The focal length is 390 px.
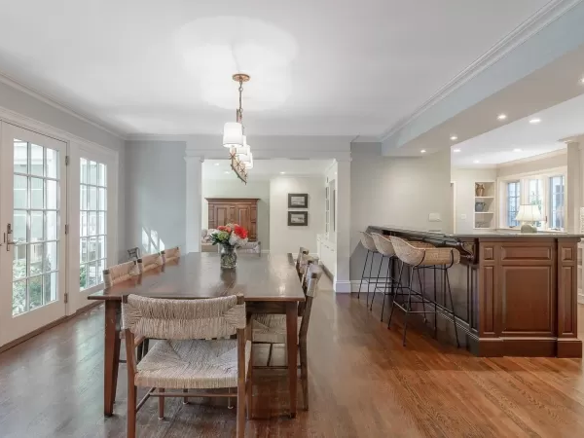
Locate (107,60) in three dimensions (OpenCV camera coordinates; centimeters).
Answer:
(-143, -123, 298)

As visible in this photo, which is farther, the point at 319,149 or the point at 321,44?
the point at 319,149

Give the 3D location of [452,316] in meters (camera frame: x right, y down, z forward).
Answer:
(1.55, 0.95, 3.82)

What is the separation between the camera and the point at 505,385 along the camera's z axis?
107 inches

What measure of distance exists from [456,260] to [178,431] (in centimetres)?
255

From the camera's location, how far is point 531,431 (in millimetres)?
2148

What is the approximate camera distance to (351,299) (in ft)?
17.9

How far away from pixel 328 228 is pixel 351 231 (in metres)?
1.69

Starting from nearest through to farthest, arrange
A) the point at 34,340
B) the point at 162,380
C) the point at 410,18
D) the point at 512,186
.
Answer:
1. the point at 162,380
2. the point at 410,18
3. the point at 34,340
4. the point at 512,186

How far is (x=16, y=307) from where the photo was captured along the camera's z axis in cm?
350

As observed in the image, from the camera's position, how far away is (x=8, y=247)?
3348 mm

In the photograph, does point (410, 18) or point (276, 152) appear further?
point (276, 152)

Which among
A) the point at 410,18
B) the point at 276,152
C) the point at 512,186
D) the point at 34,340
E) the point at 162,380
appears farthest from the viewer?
the point at 512,186

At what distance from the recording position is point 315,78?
3337 millimetres

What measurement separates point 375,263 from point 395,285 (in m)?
0.47

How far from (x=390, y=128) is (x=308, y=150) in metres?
1.24

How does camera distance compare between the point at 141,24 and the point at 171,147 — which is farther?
the point at 171,147

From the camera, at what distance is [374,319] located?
4.38 m

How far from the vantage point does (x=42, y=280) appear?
3918 mm

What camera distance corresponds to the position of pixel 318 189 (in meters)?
10.6

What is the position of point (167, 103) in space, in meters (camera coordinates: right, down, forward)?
(-1.33, -1.23, 4.12)

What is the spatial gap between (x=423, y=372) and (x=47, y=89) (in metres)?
4.13

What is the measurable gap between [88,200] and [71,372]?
2.61 m
